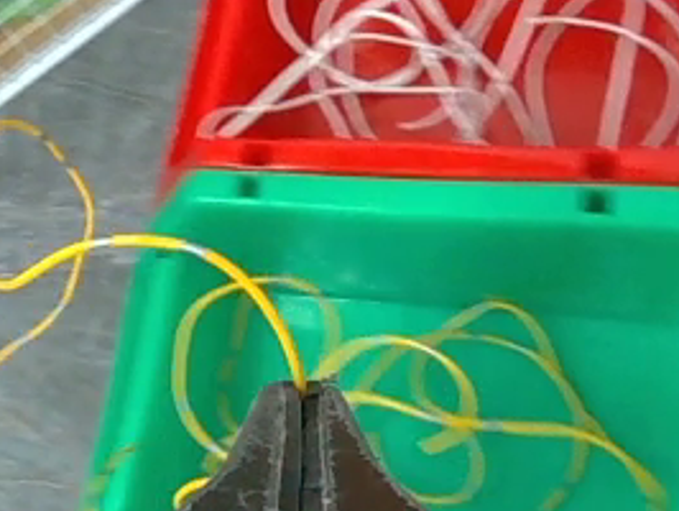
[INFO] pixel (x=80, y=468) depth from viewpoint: 335 millimetres.
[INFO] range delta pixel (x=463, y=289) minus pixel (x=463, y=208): 48 millimetres.
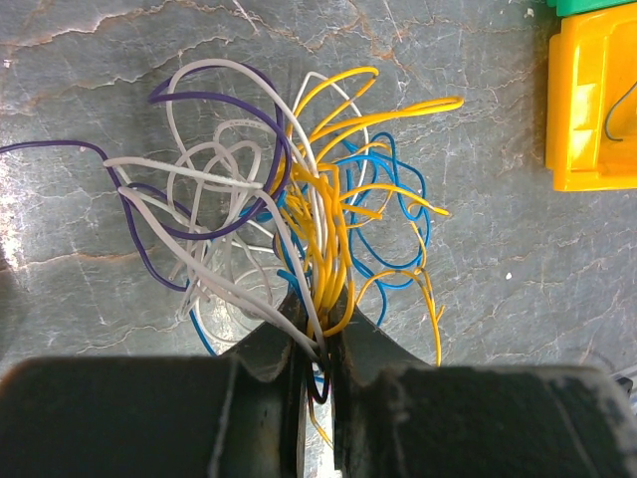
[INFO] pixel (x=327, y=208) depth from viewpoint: 114 millimetres.
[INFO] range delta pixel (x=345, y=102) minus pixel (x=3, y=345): 55 millimetres.
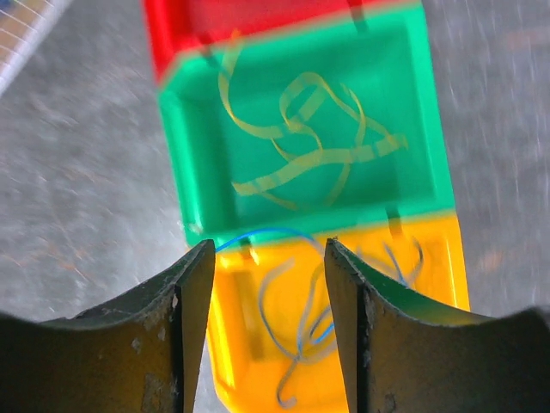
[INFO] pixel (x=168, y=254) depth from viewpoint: 292 millimetres.
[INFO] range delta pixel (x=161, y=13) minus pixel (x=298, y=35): 45 millimetres.
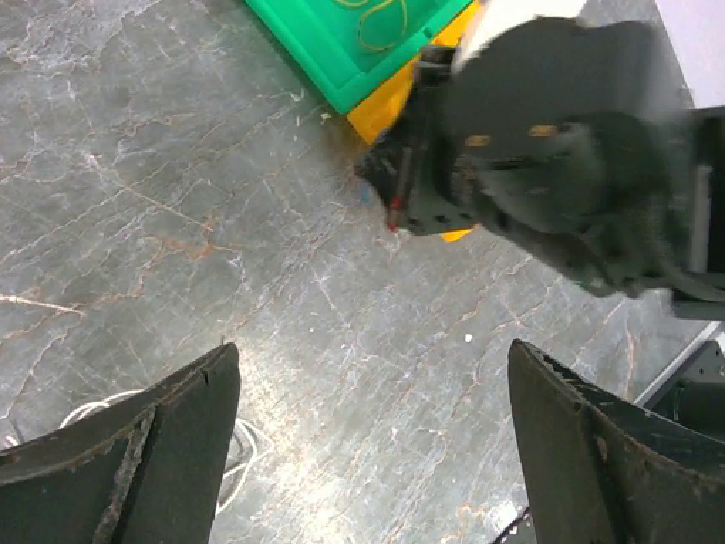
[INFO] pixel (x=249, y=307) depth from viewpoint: 361 millimetres.
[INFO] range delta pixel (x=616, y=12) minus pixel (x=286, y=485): 257 millimetres.
